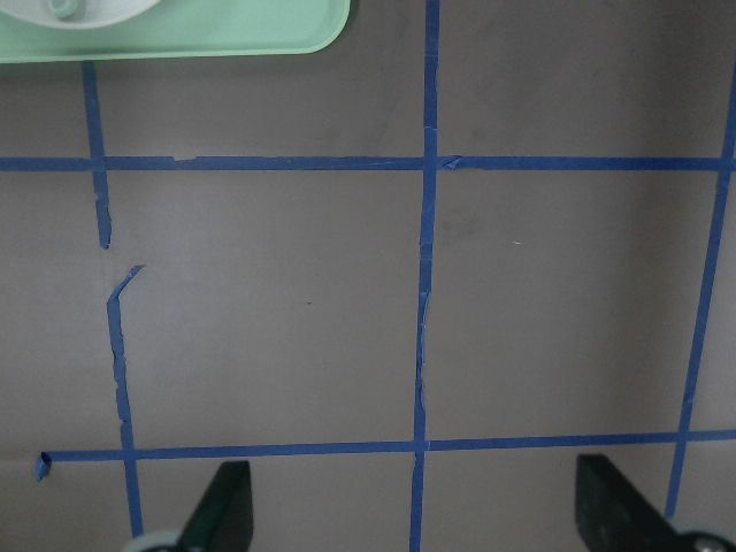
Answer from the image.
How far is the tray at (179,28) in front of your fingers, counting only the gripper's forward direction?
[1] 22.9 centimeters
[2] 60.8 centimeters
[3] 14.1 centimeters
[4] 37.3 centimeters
1
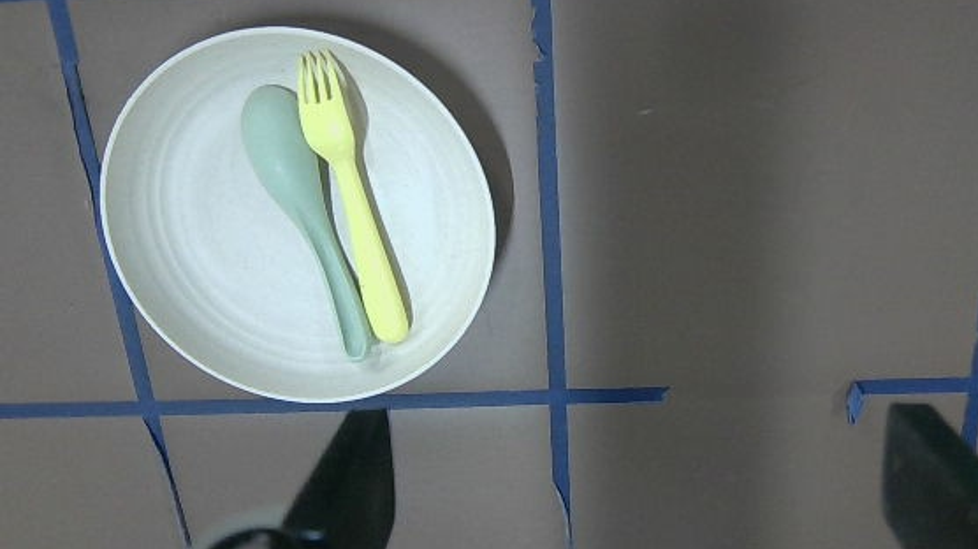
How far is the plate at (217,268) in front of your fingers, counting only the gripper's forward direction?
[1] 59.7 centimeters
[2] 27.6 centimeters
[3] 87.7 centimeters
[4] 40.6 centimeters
2
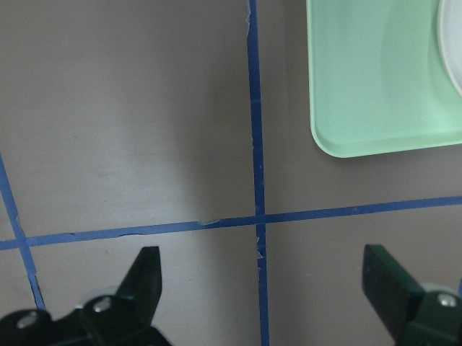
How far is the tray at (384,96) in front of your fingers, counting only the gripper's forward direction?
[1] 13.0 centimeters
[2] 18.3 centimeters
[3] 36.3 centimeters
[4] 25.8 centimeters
2
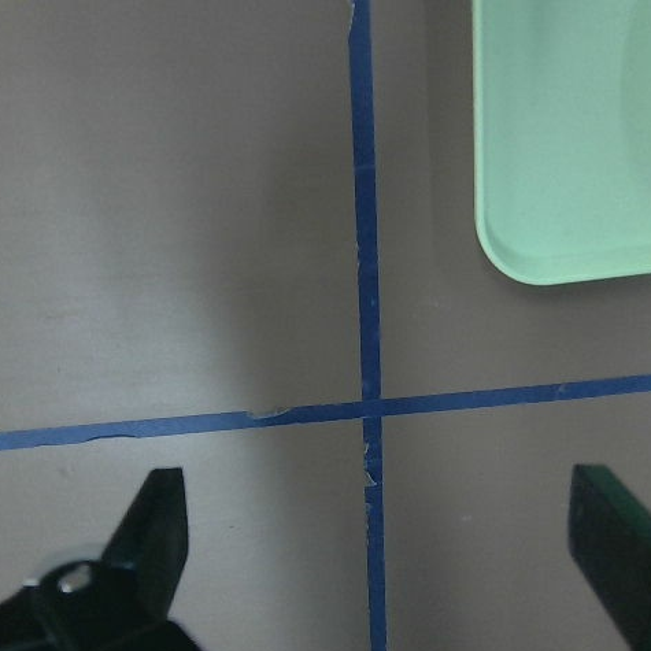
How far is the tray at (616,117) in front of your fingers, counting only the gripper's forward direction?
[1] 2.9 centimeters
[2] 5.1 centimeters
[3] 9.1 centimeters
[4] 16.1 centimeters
4
